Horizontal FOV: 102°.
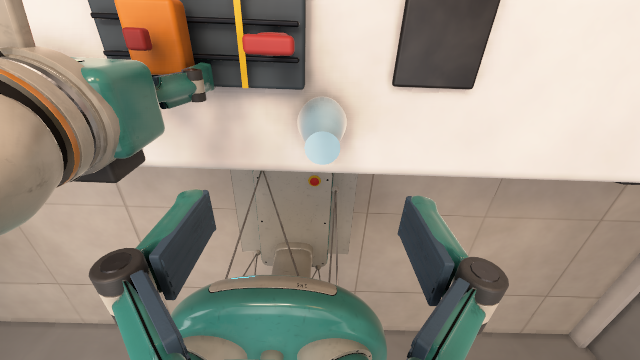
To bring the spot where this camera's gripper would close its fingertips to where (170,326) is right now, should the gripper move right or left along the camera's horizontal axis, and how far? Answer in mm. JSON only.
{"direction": "left", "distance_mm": 33}

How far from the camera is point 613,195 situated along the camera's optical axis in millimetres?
1263

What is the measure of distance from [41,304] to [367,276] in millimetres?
2089

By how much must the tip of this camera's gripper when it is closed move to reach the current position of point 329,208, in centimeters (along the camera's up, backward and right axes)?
(-9.6, -90.2, 4.4)

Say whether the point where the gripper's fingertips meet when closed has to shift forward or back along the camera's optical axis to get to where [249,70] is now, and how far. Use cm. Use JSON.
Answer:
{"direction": "forward", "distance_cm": 13.3}

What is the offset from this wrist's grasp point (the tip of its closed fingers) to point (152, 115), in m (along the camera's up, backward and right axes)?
(0.060, -0.041, -0.106)

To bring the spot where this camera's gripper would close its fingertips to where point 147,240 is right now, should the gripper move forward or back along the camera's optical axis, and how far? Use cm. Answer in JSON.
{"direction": "back", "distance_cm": 3.9}

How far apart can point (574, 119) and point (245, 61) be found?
1.251ft

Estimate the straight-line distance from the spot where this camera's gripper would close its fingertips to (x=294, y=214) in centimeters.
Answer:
92.9

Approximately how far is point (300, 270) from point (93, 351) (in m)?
1.65

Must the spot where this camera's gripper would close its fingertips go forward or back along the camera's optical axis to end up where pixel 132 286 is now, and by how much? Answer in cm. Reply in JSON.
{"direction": "back", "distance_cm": 5.0}

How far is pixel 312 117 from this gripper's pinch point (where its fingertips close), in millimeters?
144

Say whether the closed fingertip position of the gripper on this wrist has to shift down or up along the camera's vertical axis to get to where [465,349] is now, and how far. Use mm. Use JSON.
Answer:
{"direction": "down", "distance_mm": 33}

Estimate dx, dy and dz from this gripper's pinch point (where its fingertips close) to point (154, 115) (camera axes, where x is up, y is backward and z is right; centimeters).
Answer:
(6.0, -4.3, -10.6)

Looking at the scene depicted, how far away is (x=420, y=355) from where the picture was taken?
70mm

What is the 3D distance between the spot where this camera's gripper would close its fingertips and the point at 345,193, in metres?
0.95

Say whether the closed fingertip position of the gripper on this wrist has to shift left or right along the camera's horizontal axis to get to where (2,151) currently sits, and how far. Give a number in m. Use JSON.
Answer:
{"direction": "left", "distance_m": 0.109}

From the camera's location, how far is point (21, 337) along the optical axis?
169.3 cm

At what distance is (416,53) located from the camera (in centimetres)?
26.9

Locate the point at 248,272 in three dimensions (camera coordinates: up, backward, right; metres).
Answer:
(-0.541, -1.535, -0.418)
